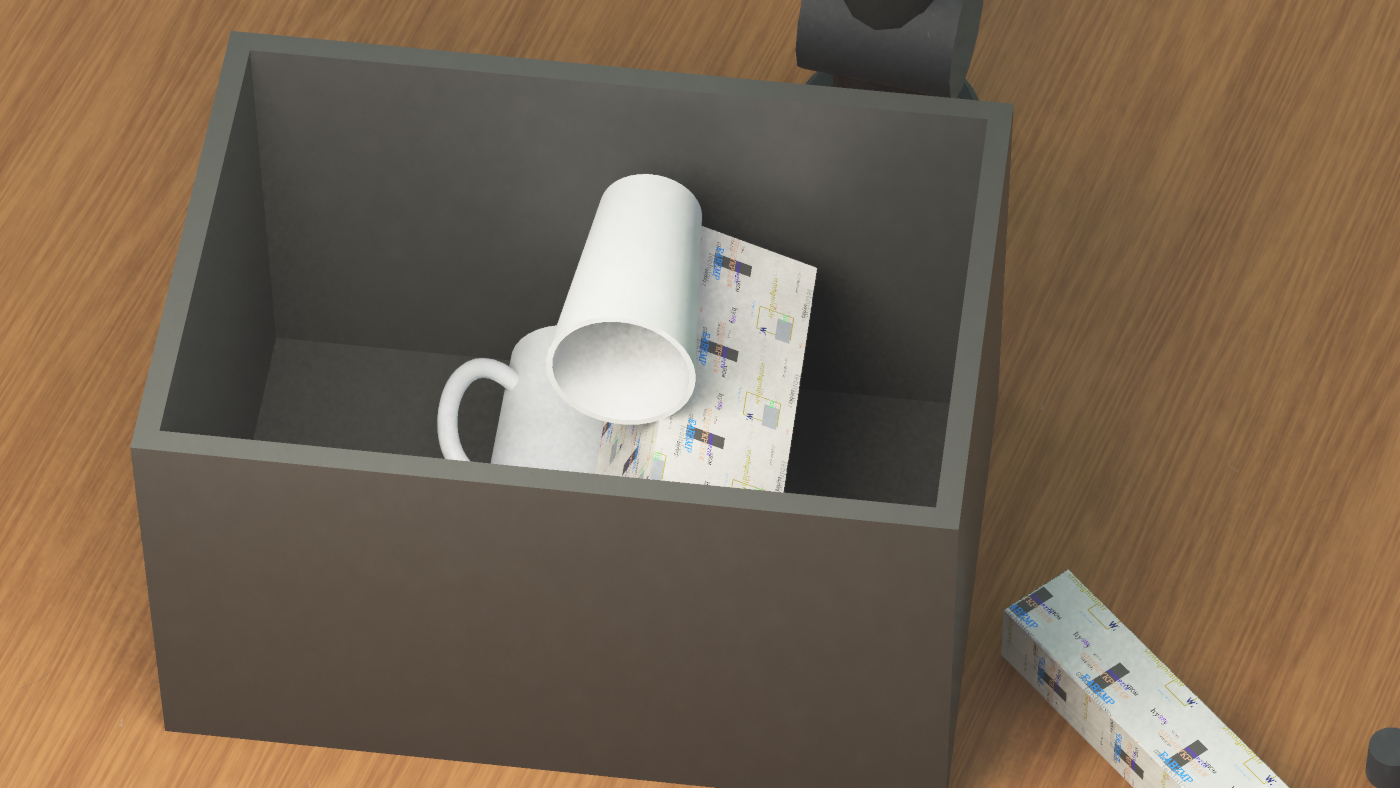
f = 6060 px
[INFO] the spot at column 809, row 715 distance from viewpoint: 2.86 metres
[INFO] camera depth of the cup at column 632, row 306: 2.83 metres
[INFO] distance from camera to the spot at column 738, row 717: 2.87 metres
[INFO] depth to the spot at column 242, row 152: 2.93 metres
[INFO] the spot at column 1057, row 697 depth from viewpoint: 2.93 metres
